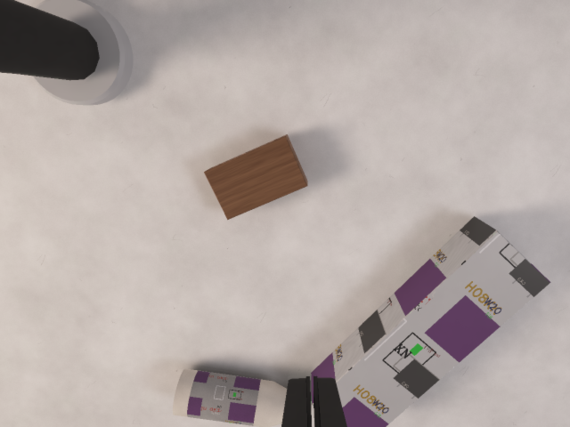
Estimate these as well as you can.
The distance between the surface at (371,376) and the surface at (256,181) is 22.1cm.
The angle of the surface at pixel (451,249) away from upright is 0°.
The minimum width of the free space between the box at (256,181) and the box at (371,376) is 15.0cm.
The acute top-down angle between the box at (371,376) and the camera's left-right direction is 49°.
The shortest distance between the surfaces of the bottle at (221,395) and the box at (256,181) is 17.8cm.
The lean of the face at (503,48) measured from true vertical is 90°.
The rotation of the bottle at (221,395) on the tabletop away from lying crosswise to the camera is 9°.
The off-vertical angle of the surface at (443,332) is 90°.
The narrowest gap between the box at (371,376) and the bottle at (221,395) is 1.1cm.
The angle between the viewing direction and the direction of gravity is 15°.
